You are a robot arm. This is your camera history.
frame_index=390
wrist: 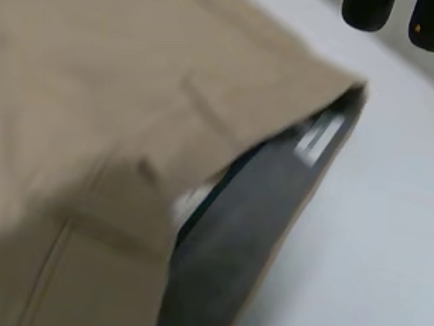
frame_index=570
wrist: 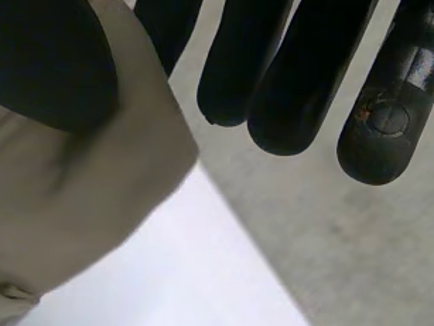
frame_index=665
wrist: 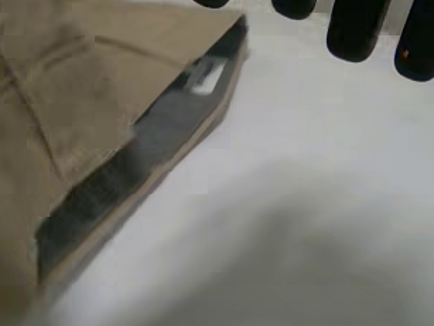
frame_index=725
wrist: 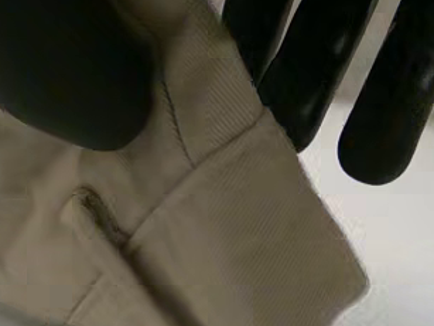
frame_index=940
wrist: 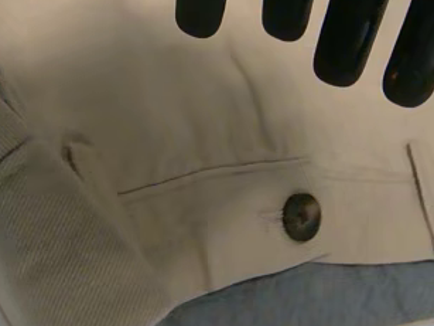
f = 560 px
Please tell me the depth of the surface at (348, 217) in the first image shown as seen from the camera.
Looks like 0.357 m.
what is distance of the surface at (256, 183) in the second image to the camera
Depth: 0.754 m.
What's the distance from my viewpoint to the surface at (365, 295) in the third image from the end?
The camera is 0.268 m from the surface at (365, 295) in the third image from the end.
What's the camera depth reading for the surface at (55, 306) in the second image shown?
Its depth is about 0.438 m.
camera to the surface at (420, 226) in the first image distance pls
Roughly 0.394 m.
